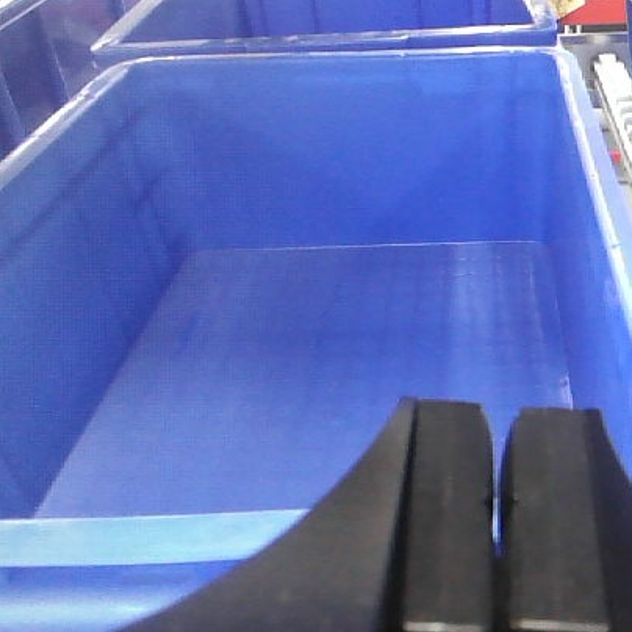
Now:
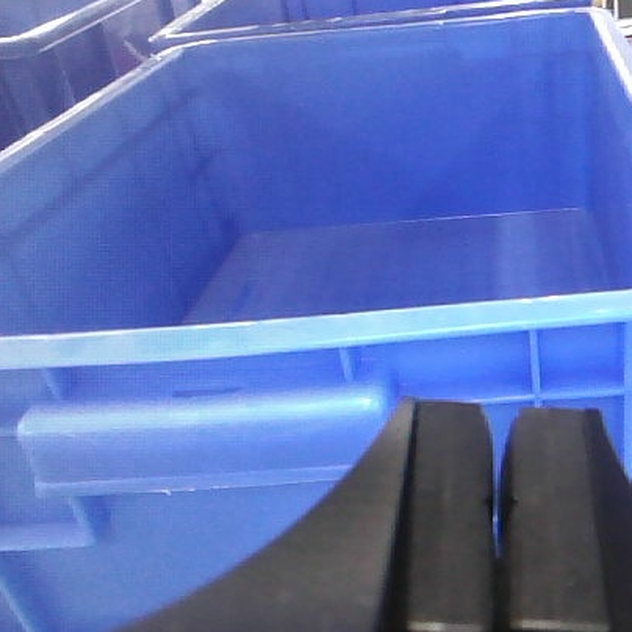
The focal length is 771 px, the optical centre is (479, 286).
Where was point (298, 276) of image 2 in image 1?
[248, 307]
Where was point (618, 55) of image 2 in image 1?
[581, 125]
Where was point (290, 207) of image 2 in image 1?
[240, 228]
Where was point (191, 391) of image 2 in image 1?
[141, 586]
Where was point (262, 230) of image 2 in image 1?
[210, 250]
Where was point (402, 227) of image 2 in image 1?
[356, 253]
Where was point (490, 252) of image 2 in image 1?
[445, 289]
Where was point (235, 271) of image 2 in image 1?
[182, 298]
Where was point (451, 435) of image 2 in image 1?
on the gripper
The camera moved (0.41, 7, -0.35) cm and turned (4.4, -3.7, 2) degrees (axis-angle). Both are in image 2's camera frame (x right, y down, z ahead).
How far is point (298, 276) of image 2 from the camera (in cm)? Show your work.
In image 1: (248, 307)
Lens distortion: small
Corrected for the turn = (248, 307) rotated by (-4.4, 3.7, -2) degrees = (302, 373)
Shift in y = 373 - 276 = 97 px
Pixels from centre = 373 - 286 = 87 px
Depth = (focal length * move down - pixels from centre * move ahead) / shift = (771 * 7 - 87 * (-0.35)) / 97 = (5397 - (-30.45)) / 97 = 5427.45 / 97 = 56.0 cm
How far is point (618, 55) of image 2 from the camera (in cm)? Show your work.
In image 1: (581, 125)
Lens distortion: small
Corrected for the turn = (581, 125) rotated by (-4.4, 3.7, -2) degrees = (626, 180)
Shift in y = 180 - 55 = 125 px
Pixels from centre = 180 - 286 = -106 px
Depth = (focal length * move down - pixels from centre * move ahead) / shift = (771 * 7 - (-106) * (-0.35)) / 125 = (5397 - 37.1) / 125 = 5359.9 / 125 = 42.9 cm
